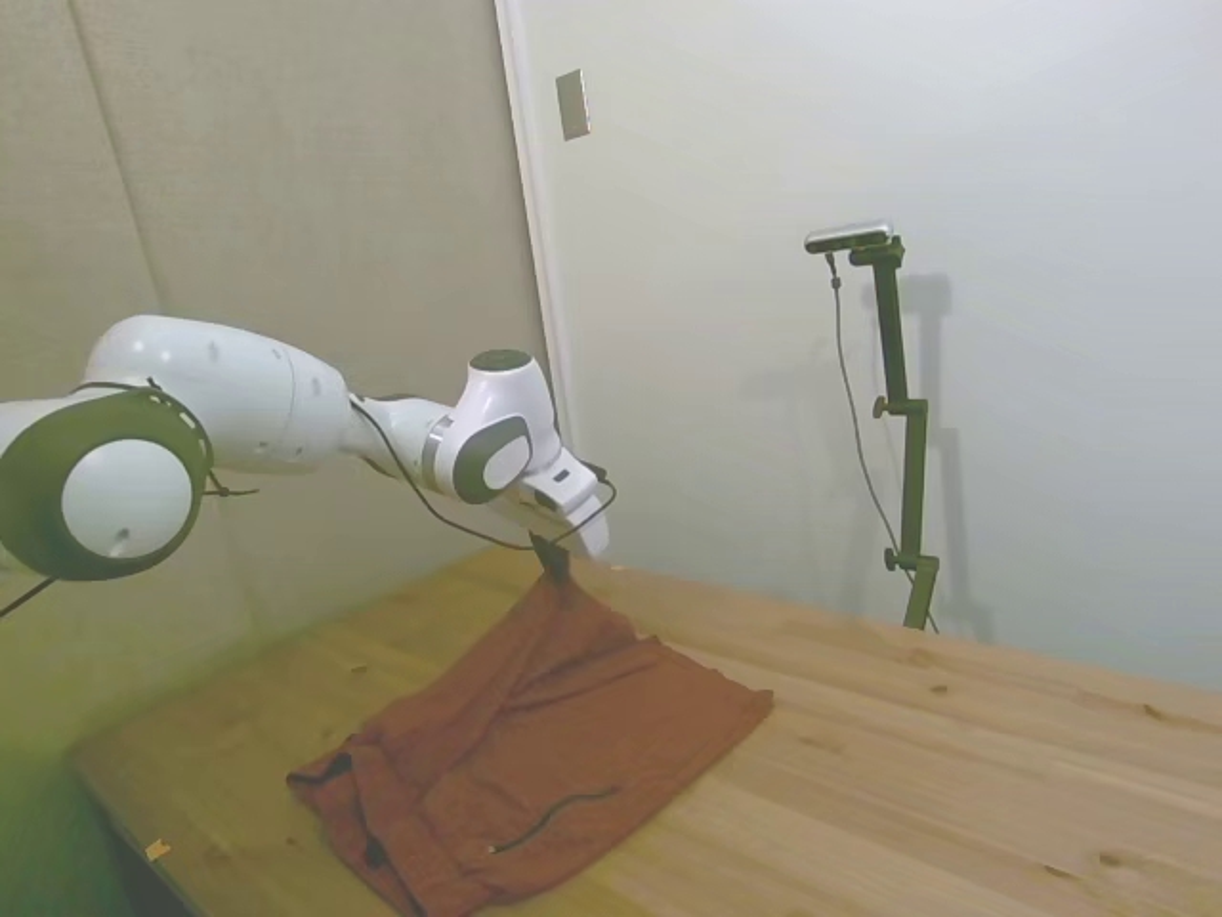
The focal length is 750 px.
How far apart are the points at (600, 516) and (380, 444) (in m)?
0.265
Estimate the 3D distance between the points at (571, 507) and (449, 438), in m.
0.171
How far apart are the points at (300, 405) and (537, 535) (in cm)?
45.7
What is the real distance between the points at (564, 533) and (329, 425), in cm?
37.9
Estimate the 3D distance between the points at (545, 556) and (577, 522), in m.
0.147
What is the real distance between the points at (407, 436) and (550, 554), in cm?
27.5
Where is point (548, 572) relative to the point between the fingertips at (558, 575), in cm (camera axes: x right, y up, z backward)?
-1.2, 0.7, 1.3
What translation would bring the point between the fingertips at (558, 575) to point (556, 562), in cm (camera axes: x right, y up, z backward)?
0.0, 2.4, 3.8
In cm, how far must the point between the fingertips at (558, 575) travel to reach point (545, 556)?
4.6
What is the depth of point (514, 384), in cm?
80.9
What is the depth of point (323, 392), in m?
0.589
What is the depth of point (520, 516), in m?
0.971
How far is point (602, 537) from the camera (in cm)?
90.9
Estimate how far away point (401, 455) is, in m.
0.807
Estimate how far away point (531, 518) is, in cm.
95.2
